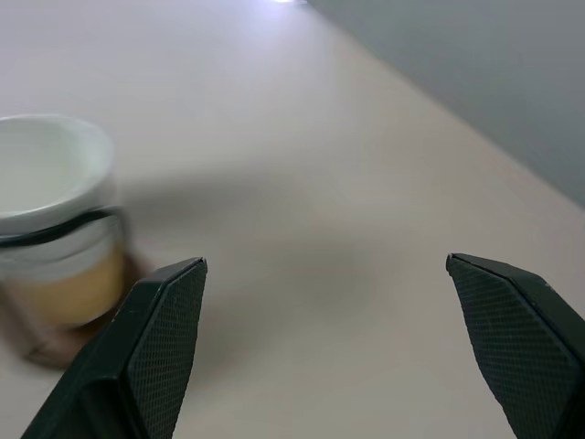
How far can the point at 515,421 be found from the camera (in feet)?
0.238

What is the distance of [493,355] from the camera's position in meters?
0.080

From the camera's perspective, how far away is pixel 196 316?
9.4 cm

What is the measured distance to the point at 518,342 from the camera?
0.072 metres

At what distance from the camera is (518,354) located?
0.072 m

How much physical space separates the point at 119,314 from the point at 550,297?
0.279 feet

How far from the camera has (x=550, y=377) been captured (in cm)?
6.3

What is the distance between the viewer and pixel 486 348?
0.274 feet

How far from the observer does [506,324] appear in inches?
2.98

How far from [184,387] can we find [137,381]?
2.4cm

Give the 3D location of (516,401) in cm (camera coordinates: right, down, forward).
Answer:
(4.6, 3.7, 7.2)

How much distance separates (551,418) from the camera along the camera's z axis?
6.4 cm

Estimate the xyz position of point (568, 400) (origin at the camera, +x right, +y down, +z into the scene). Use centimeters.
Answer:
(4.8, 3.1, 6.2)

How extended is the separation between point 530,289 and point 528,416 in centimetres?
2.4

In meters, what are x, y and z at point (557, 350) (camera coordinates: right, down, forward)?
(0.047, 0.023, 0.062)
